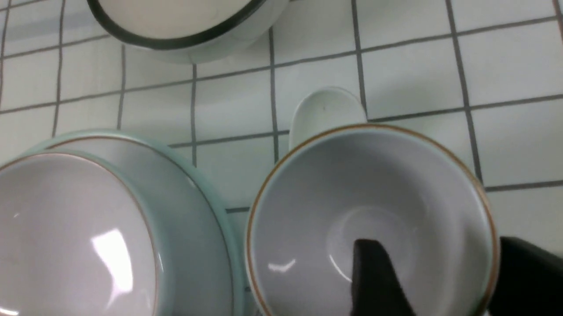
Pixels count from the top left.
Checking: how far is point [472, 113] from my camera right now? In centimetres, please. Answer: roughly 19.8 cm
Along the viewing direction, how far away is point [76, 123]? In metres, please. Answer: roughly 0.240 m
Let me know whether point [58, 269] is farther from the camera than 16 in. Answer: no
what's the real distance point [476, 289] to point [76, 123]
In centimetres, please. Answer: roughly 22.6 cm
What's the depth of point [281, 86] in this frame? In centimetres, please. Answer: roughly 22.3 cm
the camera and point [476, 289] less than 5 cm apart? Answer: no
